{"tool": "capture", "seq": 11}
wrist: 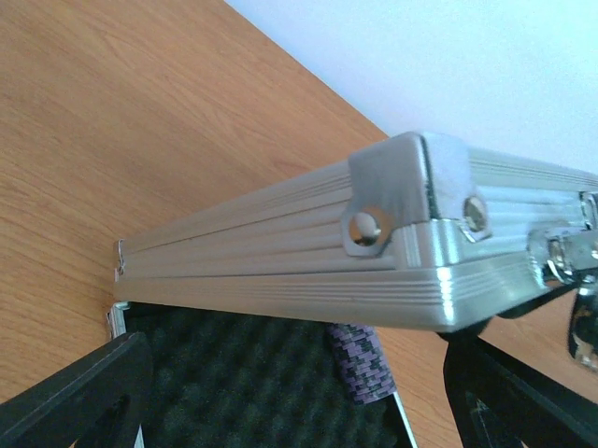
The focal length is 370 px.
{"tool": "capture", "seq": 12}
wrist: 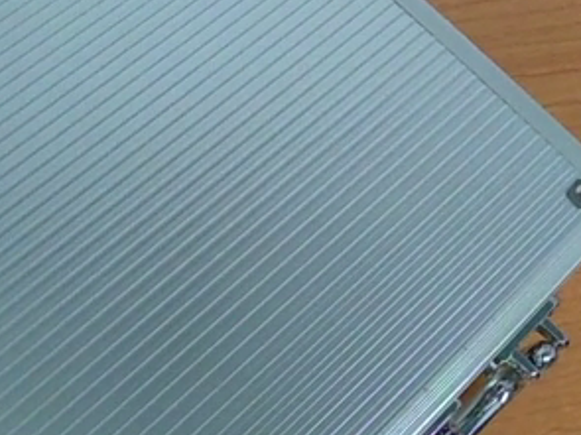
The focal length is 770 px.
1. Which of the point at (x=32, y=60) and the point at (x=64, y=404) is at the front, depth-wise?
The point at (x=64, y=404)
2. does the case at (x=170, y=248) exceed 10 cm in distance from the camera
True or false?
True
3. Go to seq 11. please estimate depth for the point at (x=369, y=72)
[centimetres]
Approximately 51.4 cm
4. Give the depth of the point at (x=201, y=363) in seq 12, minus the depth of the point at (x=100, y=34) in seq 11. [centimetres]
-11.8 cm
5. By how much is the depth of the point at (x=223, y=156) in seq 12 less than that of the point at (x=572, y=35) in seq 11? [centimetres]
18.3 cm
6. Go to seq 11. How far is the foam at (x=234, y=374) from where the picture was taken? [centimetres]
Approximately 24.6 cm
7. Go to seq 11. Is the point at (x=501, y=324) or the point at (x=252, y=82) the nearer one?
The point at (x=252, y=82)
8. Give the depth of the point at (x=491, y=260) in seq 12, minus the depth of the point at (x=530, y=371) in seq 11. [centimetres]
15.7 cm
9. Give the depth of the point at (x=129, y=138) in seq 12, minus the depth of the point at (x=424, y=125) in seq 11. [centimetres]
-31.3 cm
